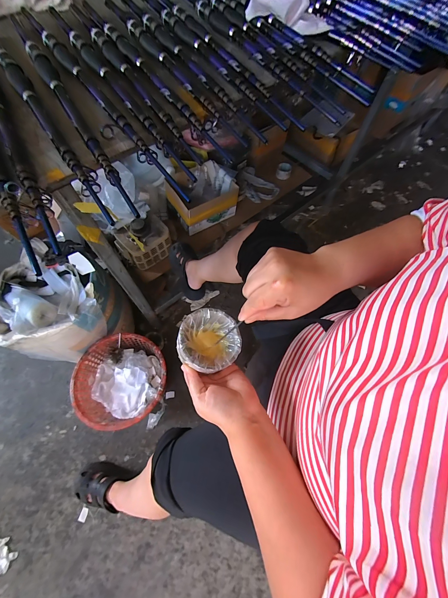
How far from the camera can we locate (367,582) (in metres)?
0.139

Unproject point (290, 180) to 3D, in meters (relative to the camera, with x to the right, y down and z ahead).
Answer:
(0.365, -0.656, 1.294)

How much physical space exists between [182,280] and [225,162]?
0.702m

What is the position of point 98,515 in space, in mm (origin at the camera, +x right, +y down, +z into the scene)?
(-411, 706, 765)

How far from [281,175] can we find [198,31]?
884 millimetres

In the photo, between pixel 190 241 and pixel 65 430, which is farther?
pixel 190 241

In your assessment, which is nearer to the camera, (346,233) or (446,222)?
(446,222)

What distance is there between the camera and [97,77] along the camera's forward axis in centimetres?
42.4

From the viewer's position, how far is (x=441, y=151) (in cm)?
173.0

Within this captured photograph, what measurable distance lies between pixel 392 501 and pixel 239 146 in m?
1.319

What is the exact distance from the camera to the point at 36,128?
37.6cm

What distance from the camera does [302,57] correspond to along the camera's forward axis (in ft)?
1.598

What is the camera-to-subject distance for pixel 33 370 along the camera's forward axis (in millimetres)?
983

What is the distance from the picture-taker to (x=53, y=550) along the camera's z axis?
2.406 ft

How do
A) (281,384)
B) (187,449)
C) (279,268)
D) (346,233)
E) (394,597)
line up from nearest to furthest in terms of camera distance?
(394,597), (279,268), (281,384), (187,449), (346,233)

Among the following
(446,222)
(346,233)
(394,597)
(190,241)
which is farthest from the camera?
(346,233)

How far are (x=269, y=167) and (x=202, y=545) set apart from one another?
1.639m

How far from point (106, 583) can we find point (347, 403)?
1043 millimetres

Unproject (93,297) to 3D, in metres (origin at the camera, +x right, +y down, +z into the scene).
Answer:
(-0.381, -0.004, 0.684)

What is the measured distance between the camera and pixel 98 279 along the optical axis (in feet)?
2.381

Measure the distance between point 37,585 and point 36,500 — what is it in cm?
21.3

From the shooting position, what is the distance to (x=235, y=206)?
1.128 m
